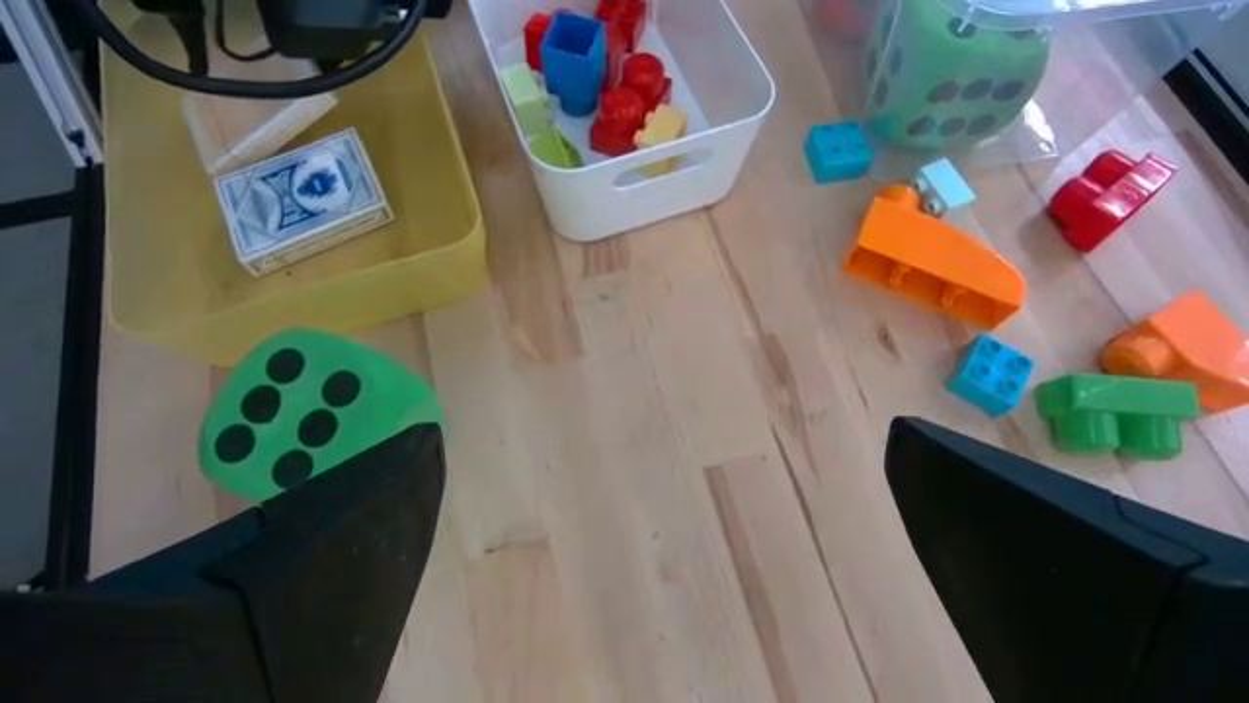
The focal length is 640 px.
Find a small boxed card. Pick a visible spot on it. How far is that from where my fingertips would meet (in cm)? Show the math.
Where the fingertips would meet: at (681, 456), depth ≈ 10.9 cm
Small boxed card: at (301, 202), depth ≈ 38.2 cm
Ahead = object depth - fingertip depth = 38.2 - 10.9 = 27.3 cm
Right of the fingertips ≈ -20.3 cm
Down from the fingertips ≈ -10.6 cm
Straight-line distance = √(ahead² + right² + down²) = √(27.3² + (-20.3)² + (-10.6)²) = 35.6 cm
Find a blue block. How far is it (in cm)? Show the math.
Position in the image: (986, 381)
Edge pixels: (975, 404), (1008, 347)
Span in the image = √((1008 - 975)² + (404 - 347)²) = 66 px
True span ≈ 3.6 cm
Depth = focal length × true span / span in the image = 640 × 3.6 / 66 = 34.9 cm
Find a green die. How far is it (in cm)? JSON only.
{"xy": [319, 399], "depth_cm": 27.4}
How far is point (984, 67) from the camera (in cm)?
30.9
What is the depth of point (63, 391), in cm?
35.8
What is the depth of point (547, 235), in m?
0.398
